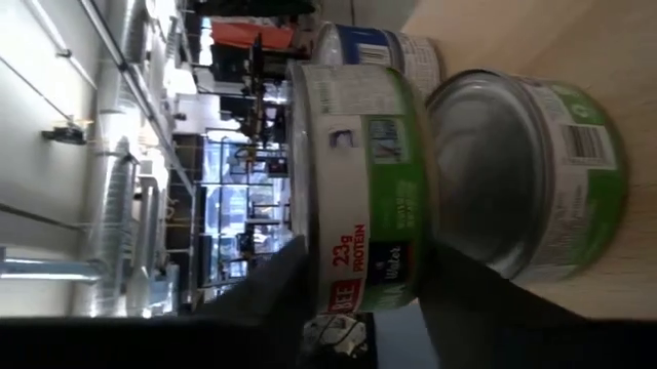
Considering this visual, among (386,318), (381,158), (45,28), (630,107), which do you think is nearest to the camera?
(381,158)

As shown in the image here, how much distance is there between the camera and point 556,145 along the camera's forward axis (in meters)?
0.102

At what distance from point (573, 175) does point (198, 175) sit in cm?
492.1

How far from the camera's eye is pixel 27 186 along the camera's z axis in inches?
118.29

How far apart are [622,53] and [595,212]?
0.054m

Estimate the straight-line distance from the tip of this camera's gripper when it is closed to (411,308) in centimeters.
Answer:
45.1

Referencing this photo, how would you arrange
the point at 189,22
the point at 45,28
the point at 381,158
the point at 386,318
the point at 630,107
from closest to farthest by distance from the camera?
the point at 381,158 → the point at 630,107 → the point at 386,318 → the point at 45,28 → the point at 189,22

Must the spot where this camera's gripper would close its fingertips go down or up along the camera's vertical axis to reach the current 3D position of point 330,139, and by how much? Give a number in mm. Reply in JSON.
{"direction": "up", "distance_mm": 30}

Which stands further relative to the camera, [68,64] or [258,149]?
[258,149]

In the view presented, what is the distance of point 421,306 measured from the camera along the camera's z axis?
0.315 feet

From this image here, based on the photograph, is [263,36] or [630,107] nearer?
[630,107]

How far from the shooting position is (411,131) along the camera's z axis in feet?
0.281

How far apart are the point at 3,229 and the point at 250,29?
2879 mm

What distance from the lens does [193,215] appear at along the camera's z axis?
4.617 meters

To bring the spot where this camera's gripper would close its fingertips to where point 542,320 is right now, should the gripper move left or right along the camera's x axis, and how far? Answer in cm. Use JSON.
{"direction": "right", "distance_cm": 2.5}

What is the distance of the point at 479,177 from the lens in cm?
11.9

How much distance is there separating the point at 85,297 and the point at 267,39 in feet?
11.261

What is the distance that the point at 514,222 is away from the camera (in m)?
0.107

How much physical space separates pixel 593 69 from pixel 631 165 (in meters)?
0.038

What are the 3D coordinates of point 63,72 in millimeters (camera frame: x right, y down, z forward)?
(-2674, -1143, 3291)

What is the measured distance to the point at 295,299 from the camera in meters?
0.076

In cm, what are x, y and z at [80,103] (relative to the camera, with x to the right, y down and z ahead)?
(-270.5, -90.5, 356.2)

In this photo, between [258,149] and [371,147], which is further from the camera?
[258,149]

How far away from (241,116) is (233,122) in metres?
0.151

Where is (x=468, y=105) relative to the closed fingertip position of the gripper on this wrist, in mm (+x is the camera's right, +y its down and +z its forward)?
(42, -49, 17)

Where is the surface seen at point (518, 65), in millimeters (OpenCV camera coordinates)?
(84, -55, 148)

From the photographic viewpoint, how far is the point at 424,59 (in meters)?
0.197
